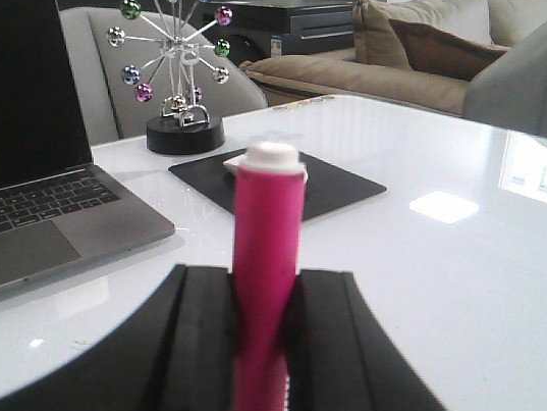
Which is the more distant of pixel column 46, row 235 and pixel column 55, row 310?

Pixel column 46, row 235 is further away.

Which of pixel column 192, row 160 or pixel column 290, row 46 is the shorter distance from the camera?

Pixel column 192, row 160, I think.

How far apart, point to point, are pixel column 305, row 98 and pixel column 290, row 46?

Close to 412 mm.

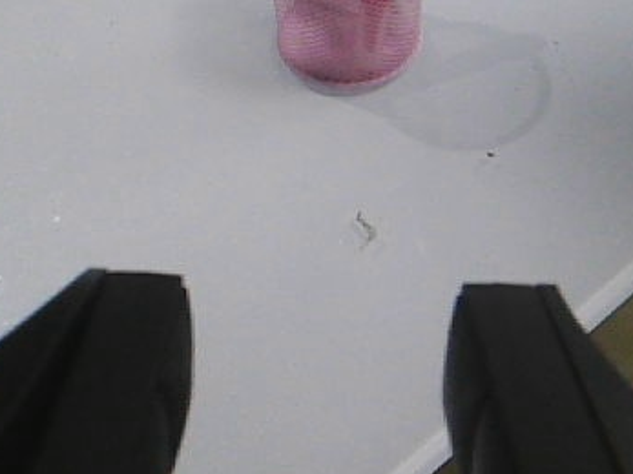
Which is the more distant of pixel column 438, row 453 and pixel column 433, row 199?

Pixel column 433, row 199 is further away.

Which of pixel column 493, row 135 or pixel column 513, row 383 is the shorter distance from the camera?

Pixel column 513, row 383, I think.

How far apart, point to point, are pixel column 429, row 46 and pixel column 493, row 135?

Close to 70 mm.

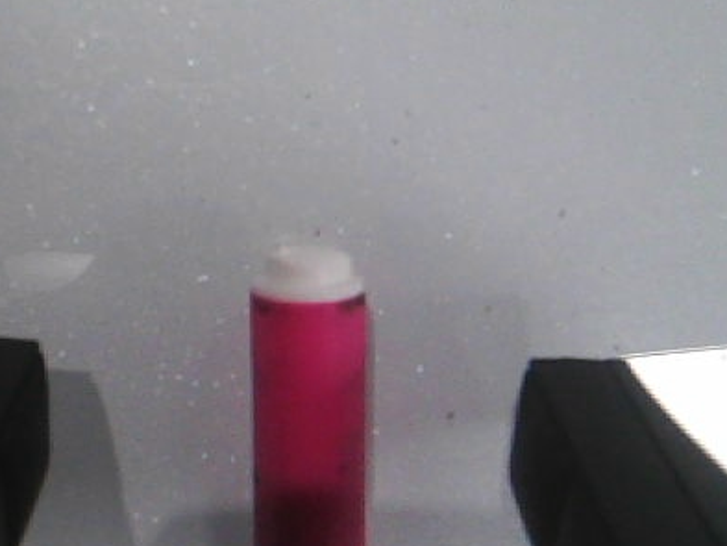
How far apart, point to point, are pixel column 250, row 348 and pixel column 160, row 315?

Close to 14 mm.

